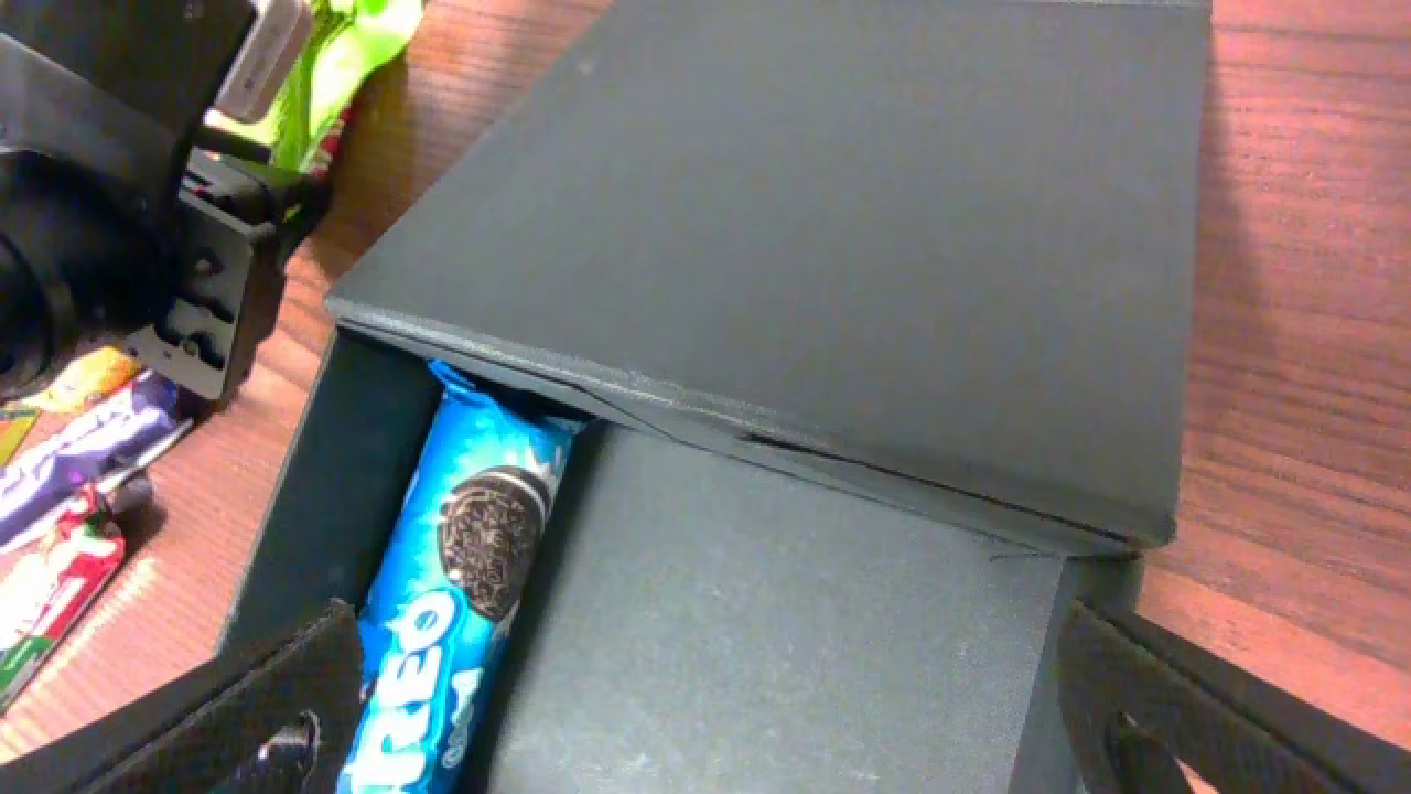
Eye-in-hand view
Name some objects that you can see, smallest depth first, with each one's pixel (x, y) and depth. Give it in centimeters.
black box: [876, 314], 16.5 cm
blue Oreo cookie package: [437, 616], 20.5 cm
red candy wrapper: [49, 589], 29.0 cm
purple candy wrapper: [113, 440], 29.8 cm
green snack package: [349, 40], 30.2 cm

